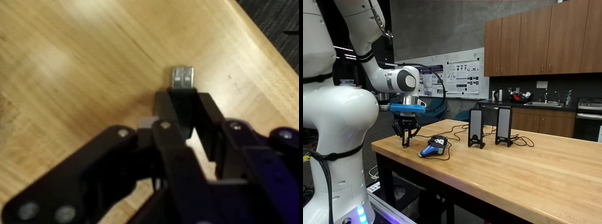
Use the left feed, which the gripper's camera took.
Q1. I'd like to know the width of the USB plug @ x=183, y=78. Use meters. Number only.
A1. 0.013

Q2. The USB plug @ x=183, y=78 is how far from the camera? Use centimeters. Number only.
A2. 16.9

